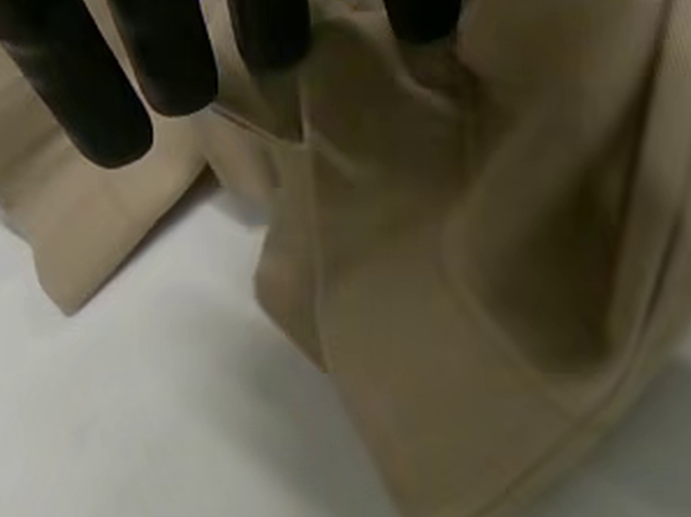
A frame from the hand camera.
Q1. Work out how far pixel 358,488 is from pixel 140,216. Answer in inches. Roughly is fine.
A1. 5 inches

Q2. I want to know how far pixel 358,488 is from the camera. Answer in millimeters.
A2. 193 millimeters

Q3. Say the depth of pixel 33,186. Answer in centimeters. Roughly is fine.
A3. 29 centimeters

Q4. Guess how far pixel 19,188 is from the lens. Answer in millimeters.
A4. 288 millimeters

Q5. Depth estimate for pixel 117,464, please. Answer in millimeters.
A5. 228 millimeters

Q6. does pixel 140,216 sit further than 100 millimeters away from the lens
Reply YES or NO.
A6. YES

